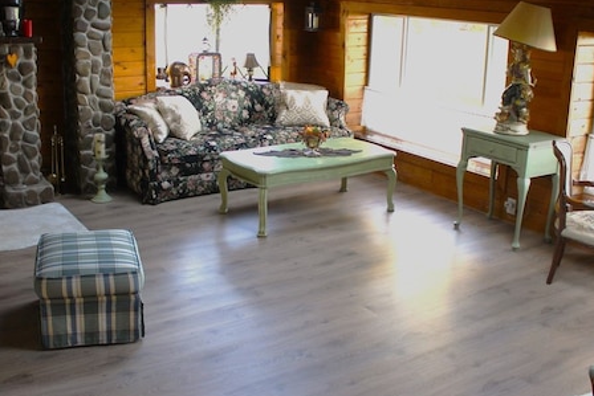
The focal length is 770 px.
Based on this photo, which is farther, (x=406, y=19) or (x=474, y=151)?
(x=406, y=19)

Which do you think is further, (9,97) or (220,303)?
(9,97)

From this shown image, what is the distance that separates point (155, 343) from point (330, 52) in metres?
4.71

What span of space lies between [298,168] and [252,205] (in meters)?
0.85

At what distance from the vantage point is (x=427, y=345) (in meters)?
4.26

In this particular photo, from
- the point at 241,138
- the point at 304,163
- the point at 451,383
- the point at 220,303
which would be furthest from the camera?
the point at 241,138

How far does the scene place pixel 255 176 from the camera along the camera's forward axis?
5861mm

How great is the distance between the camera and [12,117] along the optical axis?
6368 mm

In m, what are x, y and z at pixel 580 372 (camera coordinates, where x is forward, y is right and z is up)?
(4.02, 1.46, -0.90)

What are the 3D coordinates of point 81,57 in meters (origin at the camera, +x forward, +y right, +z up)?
(6.55, -1.86, 1.22)

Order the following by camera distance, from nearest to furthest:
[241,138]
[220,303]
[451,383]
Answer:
[451,383]
[220,303]
[241,138]

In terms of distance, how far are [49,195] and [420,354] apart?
3.87 meters

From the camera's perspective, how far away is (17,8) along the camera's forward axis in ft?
20.5

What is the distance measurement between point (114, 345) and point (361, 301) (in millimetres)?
1529

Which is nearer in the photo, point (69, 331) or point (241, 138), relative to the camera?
point (69, 331)

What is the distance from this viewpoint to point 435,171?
7.02 m

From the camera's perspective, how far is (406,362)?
4.07 m

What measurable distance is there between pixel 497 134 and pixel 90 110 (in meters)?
3.49

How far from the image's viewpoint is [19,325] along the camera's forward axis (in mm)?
4380

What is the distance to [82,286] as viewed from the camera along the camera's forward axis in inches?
157

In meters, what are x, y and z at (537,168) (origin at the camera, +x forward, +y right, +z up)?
(5.73, 1.79, 0.22)

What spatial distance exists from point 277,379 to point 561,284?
89.6 inches

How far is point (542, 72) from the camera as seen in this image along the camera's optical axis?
19.8ft
